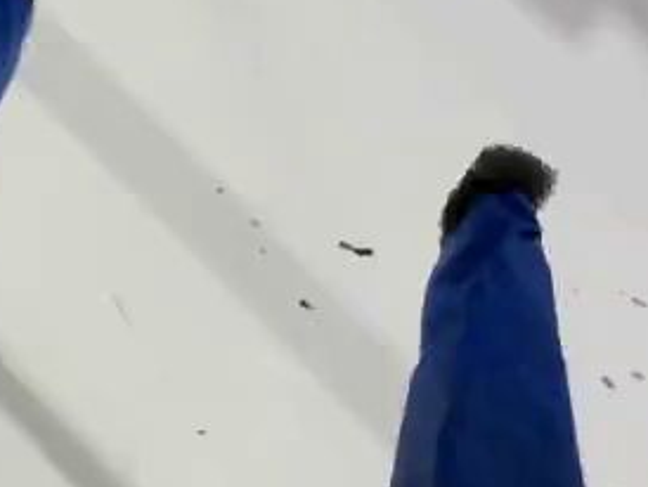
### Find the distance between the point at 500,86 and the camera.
around 24.3 centimetres

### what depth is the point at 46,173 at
around 35.5 centimetres

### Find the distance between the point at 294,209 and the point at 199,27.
around 5.0 centimetres

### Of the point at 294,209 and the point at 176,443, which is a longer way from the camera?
the point at 176,443

